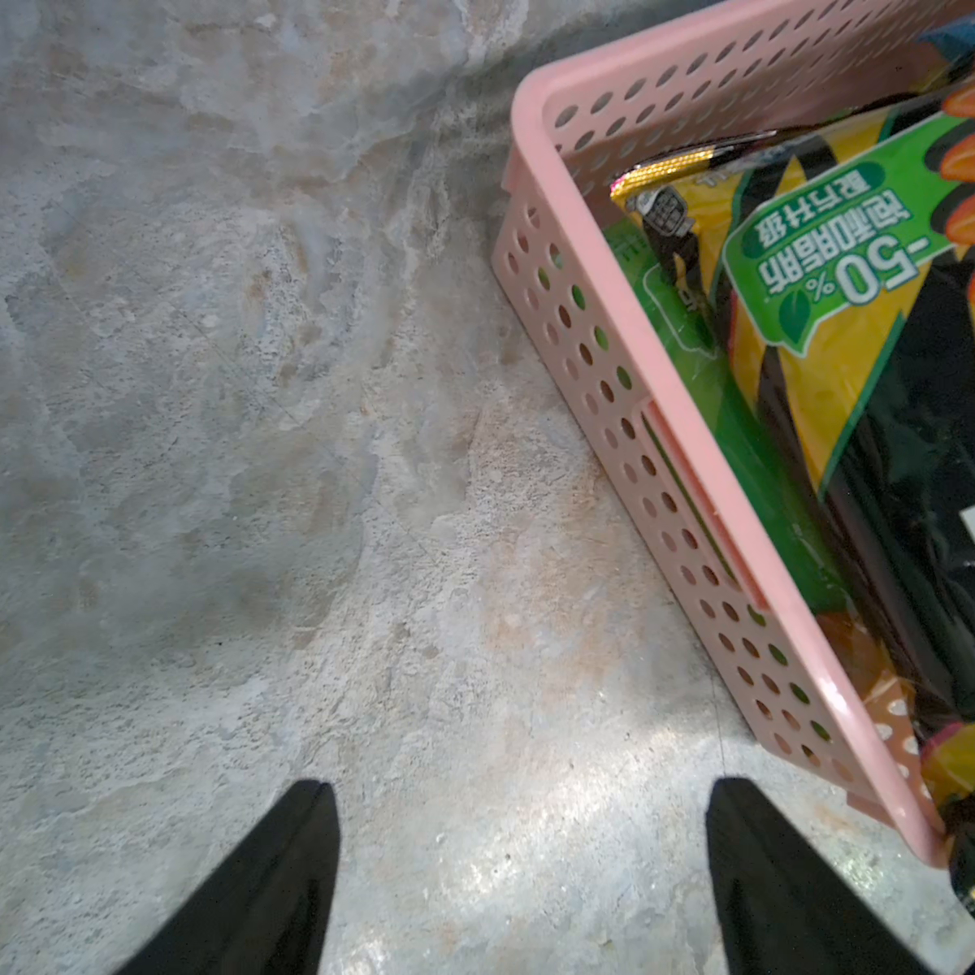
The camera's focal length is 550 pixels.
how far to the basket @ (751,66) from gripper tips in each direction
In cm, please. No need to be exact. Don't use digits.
nine centimetres right; thirteen centimetres up; twenty centimetres forward
